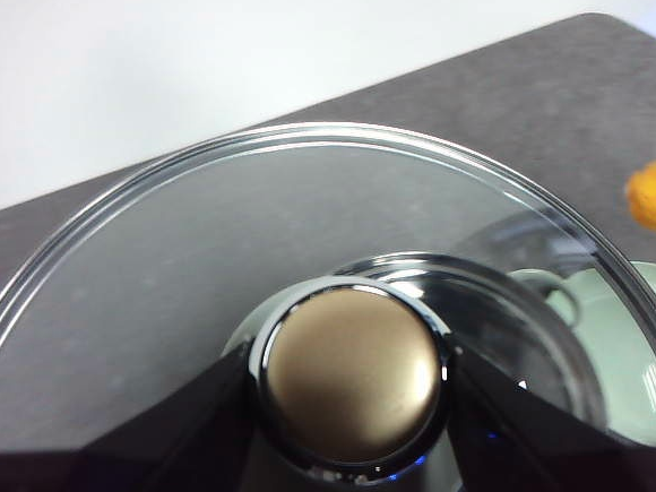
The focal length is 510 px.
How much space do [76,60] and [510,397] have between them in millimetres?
706

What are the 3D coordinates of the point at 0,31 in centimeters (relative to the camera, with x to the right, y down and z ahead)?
(-37.4, -24.6, 60.5)

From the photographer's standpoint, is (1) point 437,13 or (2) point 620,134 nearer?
(2) point 620,134

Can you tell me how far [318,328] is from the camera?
113mm

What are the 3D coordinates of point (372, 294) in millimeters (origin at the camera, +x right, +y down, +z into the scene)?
(10, 11, 117)

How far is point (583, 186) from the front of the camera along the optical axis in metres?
0.663

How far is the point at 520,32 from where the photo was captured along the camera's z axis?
93.1 centimetres

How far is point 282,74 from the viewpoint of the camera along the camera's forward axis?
2.555 ft

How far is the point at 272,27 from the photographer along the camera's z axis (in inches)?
28.70

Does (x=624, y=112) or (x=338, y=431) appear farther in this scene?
(x=624, y=112)

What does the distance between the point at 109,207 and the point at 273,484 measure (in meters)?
0.119

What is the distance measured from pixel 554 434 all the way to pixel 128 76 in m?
0.721

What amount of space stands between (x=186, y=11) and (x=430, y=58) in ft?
1.365

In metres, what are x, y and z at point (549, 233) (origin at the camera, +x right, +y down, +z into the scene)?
(0.085, -0.005, 0.196)

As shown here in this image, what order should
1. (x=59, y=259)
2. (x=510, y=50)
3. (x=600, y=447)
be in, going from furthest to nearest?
(x=510, y=50)
(x=59, y=259)
(x=600, y=447)

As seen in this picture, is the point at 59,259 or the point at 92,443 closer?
the point at 92,443

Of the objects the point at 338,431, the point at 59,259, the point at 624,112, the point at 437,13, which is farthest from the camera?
the point at 437,13

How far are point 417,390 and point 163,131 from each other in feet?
2.359

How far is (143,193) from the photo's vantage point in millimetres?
196

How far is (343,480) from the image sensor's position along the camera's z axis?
0.338 ft

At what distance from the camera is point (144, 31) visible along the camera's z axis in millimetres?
665

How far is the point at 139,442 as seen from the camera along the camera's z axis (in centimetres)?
8.2

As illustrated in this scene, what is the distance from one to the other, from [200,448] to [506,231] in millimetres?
149
